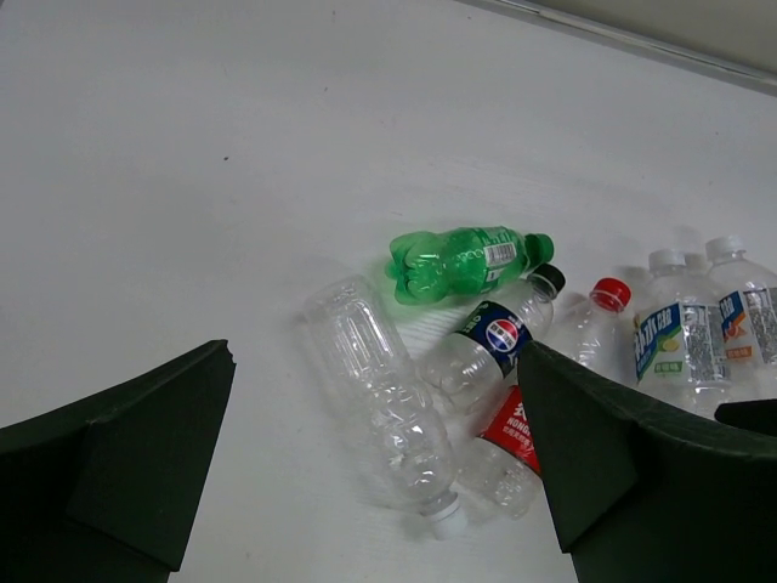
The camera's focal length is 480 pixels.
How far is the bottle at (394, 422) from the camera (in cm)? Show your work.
Actual size ≈ 22.9 cm
Opposite edges: (328, 288), (451, 535)
Apparent size = √((451 - 328)² + (535 - 288)²) = 276 px
Distance from the camera = focal length · actual size / apparent size = 480 · 22.9 / 276 = 39.8 cm
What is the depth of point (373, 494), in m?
0.387
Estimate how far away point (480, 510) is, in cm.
39.7
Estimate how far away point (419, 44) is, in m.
0.504
